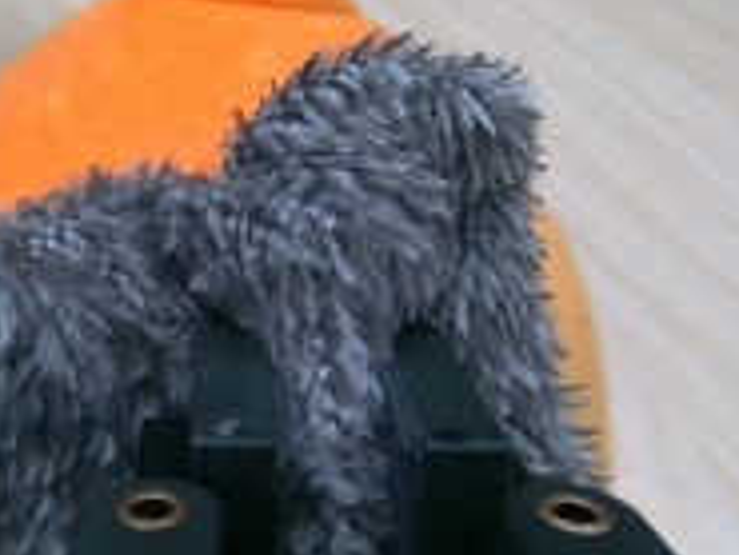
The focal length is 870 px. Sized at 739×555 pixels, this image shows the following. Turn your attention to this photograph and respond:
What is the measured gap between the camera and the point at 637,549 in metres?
0.070

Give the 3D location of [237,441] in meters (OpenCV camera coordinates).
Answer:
(-0.011, 0.014, 0.073)

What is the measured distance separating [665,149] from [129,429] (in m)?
0.281

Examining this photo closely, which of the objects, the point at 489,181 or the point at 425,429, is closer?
the point at 425,429

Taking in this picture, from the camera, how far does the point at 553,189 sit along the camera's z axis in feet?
0.994

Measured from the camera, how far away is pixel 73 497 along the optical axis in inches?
3.42

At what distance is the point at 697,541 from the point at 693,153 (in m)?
0.160

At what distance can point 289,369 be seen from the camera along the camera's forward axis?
0.087 metres

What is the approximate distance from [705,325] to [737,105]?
12.7cm

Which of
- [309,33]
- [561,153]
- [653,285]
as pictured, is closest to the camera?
[309,33]

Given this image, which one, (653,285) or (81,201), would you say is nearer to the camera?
(81,201)

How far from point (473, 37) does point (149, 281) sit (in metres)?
0.290

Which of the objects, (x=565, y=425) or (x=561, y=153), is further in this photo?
(x=561, y=153)

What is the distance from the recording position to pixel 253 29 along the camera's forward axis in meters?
0.141

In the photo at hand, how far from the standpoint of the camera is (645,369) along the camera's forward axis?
0.256 meters

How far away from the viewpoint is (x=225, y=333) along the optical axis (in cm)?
9.1

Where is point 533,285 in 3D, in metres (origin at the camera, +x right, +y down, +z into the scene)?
(0.019, 0.001, 0.108)

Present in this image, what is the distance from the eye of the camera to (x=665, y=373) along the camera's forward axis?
25.7cm

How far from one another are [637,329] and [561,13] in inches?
6.88

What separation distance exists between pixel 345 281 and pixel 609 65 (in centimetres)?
30.2

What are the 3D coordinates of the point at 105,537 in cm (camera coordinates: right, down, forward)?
(-2.0, 2.0, 6.4)

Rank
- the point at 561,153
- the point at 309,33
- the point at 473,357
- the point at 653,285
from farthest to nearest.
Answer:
1. the point at 561,153
2. the point at 653,285
3. the point at 309,33
4. the point at 473,357

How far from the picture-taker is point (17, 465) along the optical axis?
0.281 ft
